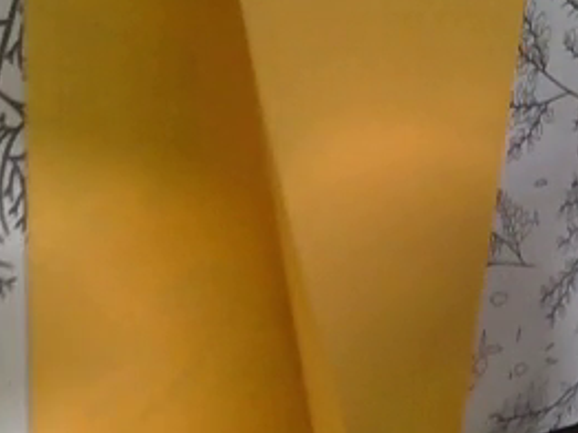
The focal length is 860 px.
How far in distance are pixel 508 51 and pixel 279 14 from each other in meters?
0.060

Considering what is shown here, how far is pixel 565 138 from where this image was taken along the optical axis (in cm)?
18.9

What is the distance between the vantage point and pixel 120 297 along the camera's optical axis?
0.121m

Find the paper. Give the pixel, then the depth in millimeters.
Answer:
(219, 215), 129 millimeters

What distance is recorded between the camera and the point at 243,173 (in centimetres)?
13.0

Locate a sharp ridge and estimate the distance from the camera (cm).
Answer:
[290,325], 14.3 cm

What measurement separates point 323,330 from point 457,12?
61 mm

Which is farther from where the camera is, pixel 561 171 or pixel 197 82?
pixel 561 171

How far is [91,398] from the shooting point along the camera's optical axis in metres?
0.121

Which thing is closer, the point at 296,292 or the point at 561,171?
the point at 296,292

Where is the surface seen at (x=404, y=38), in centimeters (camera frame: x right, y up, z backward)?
(2.0, 3.0, -14.6)

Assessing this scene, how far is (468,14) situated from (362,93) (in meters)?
0.030

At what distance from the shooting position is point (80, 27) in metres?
0.110

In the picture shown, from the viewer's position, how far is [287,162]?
13.4cm

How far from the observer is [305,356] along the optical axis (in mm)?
143

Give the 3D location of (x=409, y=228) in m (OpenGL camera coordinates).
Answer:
(0.022, -0.002, -0.158)

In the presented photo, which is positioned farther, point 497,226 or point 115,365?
point 497,226

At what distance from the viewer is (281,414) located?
0.146m

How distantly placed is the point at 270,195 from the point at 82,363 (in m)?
0.037
